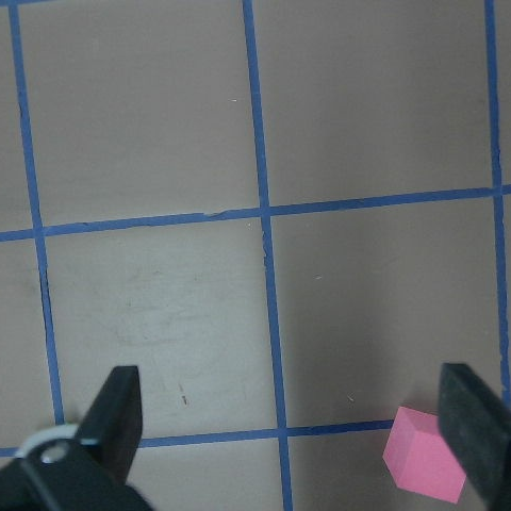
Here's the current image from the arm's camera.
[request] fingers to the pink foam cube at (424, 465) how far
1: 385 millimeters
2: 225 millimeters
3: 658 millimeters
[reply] 1
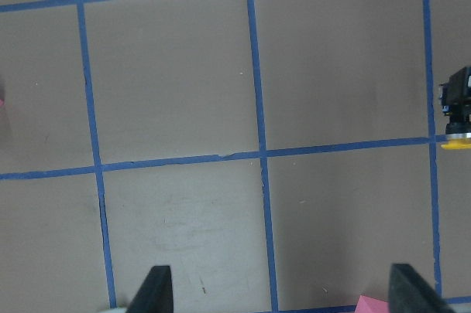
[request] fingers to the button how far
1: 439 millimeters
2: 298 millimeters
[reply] 2
